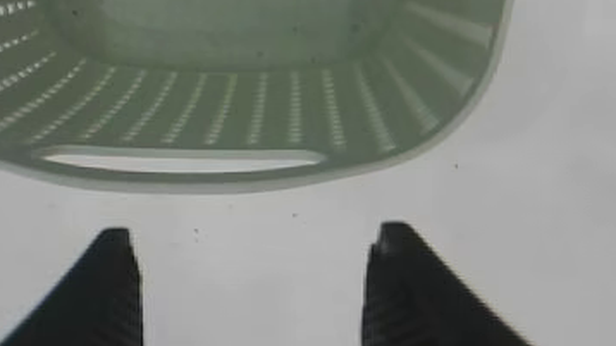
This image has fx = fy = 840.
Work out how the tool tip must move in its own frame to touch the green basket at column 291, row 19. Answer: 0.7 in to the right, 1.0 in down, 6.3 in forward
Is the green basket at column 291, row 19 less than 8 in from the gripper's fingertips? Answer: yes
